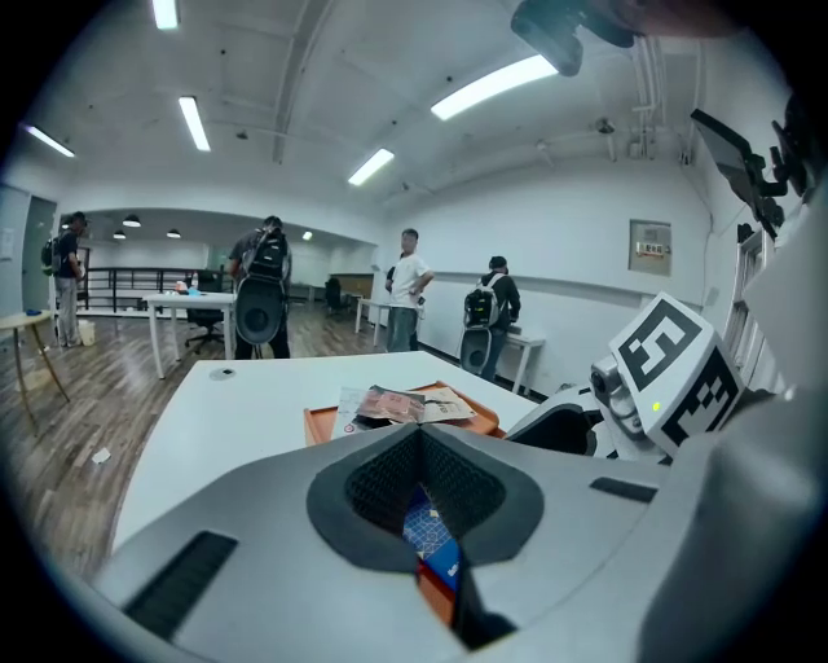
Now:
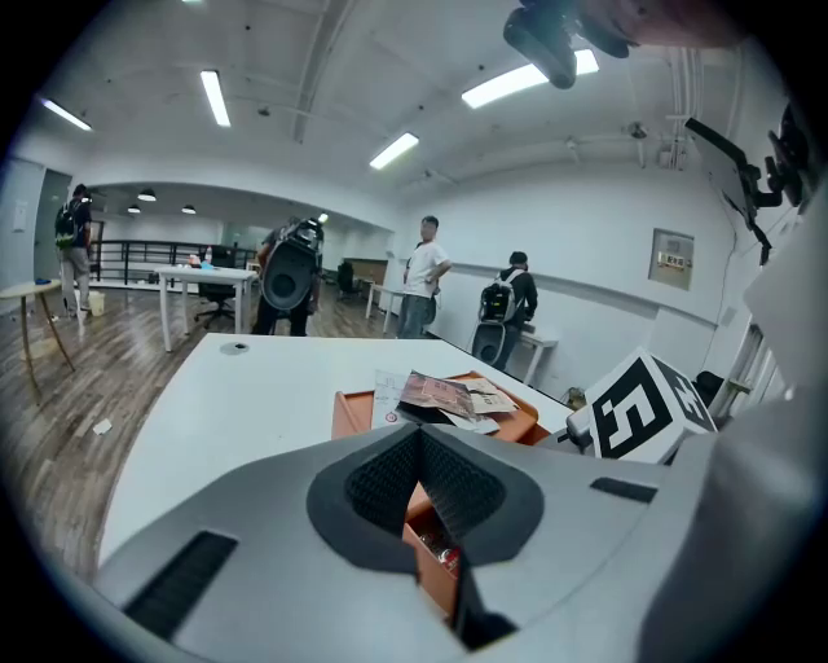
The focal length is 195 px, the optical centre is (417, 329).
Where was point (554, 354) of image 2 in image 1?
[542, 352]
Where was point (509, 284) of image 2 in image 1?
[490, 288]
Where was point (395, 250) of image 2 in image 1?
[379, 263]
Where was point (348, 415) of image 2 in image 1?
[312, 429]
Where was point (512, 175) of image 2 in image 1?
[488, 181]
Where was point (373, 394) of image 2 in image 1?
[336, 409]
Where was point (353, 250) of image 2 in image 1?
[339, 266]
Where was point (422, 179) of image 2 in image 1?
[400, 192]
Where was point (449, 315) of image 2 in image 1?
[436, 323]
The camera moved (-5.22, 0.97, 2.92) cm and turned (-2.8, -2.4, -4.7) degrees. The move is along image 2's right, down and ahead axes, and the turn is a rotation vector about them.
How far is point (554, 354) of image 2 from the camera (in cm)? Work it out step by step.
Same point in image 1: (542, 352)
Lens distortion: too large to triangulate
Depth ≈ 209.8 cm
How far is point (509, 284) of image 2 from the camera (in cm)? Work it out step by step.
Same point in image 1: (490, 288)
Lens distortion: small
Without the rotation = (490, 288) rotated by (2.8, 2.4, 4.7) degrees = (504, 284)
Disparity in x = 504 - 509 = -5 px, too small to triangulate
Depth ≈ 177.7 cm
